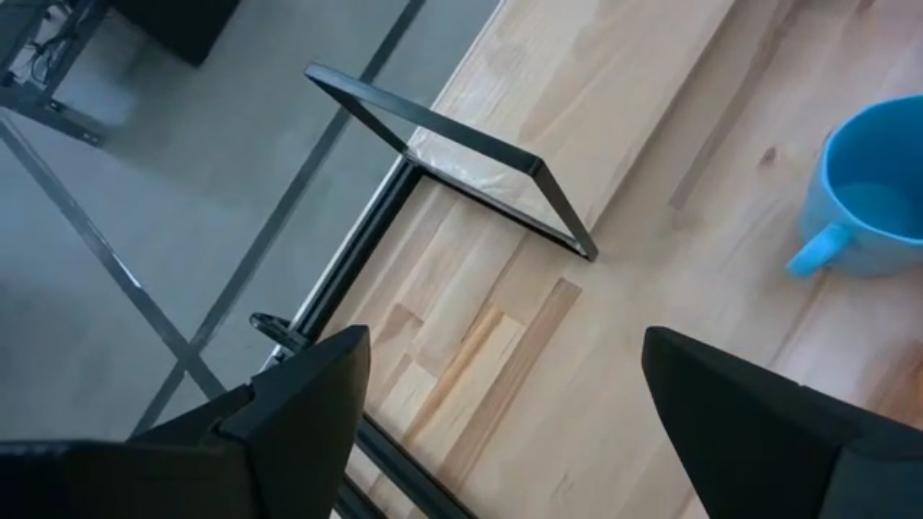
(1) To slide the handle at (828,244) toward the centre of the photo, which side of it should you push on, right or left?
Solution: right
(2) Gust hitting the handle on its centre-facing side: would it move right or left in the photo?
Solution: right
